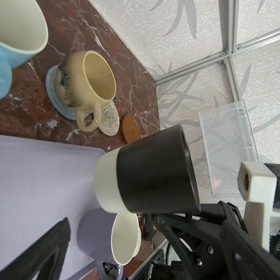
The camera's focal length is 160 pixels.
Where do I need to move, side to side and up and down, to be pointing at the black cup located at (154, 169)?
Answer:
10 millimetres right / 2 millimetres up
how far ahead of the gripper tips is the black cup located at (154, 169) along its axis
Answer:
53 millimetres
